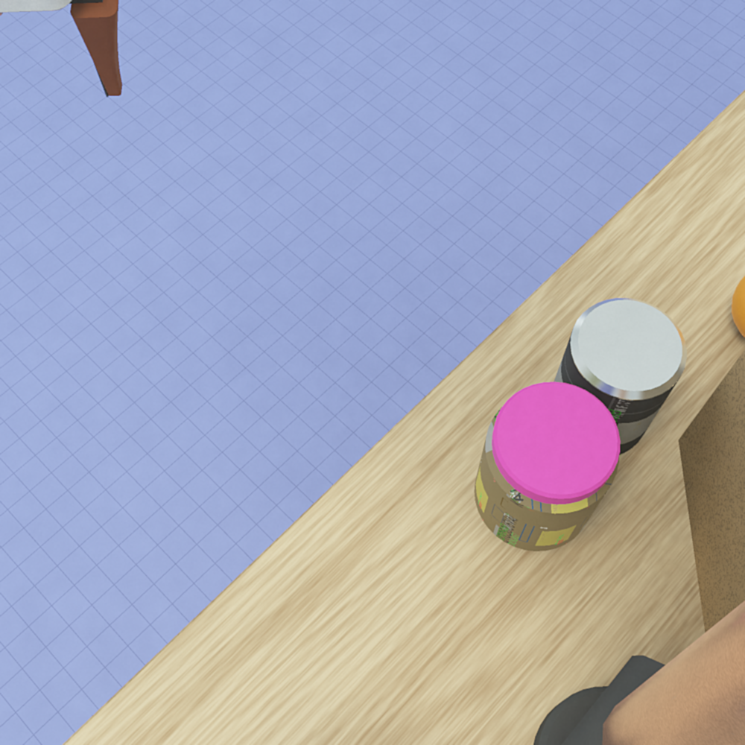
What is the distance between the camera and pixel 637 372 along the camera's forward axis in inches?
23.20

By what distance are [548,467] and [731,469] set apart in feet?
0.386

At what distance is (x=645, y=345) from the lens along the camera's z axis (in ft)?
1.962

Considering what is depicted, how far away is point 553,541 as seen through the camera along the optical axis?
24.64 inches

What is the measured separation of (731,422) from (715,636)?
1.004ft

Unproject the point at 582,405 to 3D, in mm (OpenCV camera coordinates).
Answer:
(130, 21, 579)

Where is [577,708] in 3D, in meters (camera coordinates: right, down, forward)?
(0.125, 0.205, 0.573)

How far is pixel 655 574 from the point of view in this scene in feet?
2.111

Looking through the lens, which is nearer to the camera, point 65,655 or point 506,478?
point 506,478

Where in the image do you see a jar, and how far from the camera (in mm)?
(546,465), 562 mm

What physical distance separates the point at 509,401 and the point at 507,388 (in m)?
0.128

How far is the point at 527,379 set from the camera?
71.0cm

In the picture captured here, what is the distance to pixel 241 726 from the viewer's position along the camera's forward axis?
60.4 centimetres

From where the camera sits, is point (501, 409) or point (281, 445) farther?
point (281, 445)

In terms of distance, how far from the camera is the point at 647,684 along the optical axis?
0.404 meters

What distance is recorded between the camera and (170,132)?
1.755 metres

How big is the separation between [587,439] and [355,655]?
0.211m

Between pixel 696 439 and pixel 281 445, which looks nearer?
pixel 696 439
